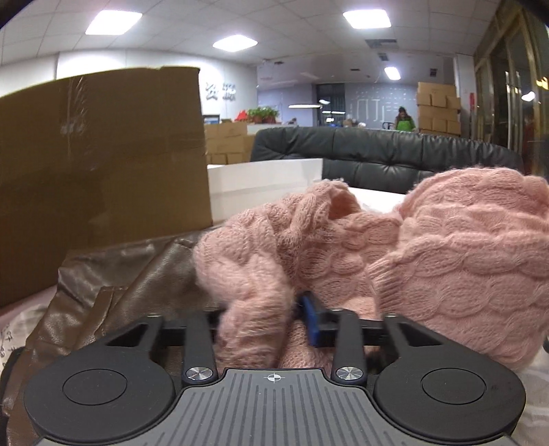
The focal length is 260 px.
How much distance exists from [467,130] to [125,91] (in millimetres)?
3972

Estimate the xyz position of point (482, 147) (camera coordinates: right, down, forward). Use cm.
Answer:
(118.4, -51.0, 103.8)

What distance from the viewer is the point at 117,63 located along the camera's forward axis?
2.621m

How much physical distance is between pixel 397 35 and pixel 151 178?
433.4 centimetres

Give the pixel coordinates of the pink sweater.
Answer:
[429, 247]

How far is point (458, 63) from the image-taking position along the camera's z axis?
8.649 feet

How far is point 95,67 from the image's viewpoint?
7.775ft

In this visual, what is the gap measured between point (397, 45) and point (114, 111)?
4.739 metres

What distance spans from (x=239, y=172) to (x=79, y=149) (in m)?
0.298

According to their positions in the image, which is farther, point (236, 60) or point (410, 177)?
point (236, 60)

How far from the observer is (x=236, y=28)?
280.8cm

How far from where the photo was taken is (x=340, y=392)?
2.13 inches

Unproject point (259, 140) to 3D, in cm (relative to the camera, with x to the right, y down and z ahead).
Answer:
(-11.7, -70.1, 176.4)

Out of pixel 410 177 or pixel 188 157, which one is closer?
pixel 188 157

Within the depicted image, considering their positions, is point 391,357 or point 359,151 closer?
point 391,357

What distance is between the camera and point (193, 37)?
2926 millimetres

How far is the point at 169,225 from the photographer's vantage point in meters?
0.382

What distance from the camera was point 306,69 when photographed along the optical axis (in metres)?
4.805
